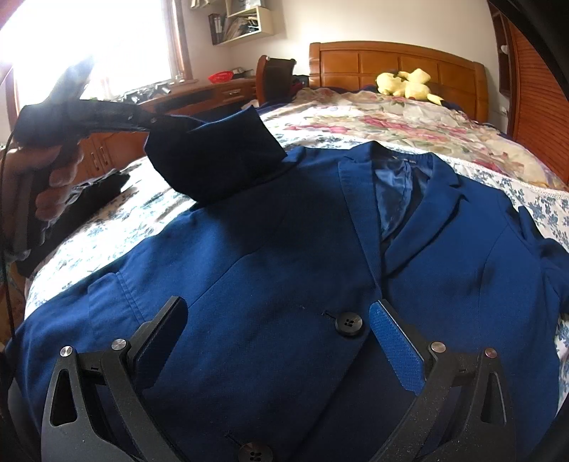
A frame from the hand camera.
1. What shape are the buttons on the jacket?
Round
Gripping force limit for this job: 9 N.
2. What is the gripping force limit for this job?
9 N
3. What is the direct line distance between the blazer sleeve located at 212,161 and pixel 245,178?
The Euclidean distance from the blazer sleeve located at 212,161 to pixel 245,178 measures 5.5 cm.
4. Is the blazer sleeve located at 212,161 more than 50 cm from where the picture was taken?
No.
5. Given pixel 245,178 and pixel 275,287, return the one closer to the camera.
Between pixel 245,178 and pixel 275,287, the one closer to the camera is pixel 275,287.
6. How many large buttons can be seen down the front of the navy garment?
Two
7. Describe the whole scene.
A navy blue garment is spread out on a bed with patterned bedding and a wooden headboard, with a yellow soft toy near the head of the bed. Wooden furniture and a bright window are on the left, where a hand holds a black device. Black gripper jaws are at the bottom of the view.
